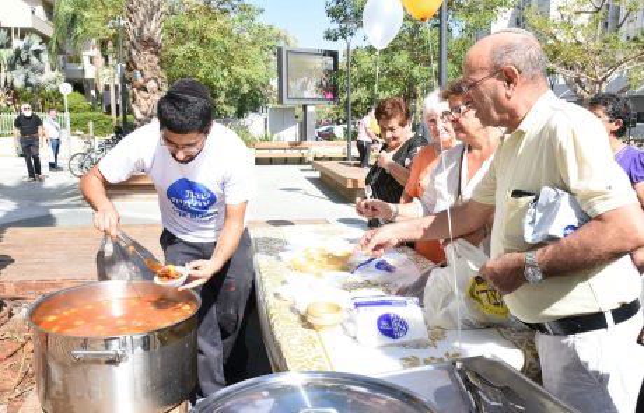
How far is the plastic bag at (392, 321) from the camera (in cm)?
185.6
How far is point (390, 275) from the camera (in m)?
2.635
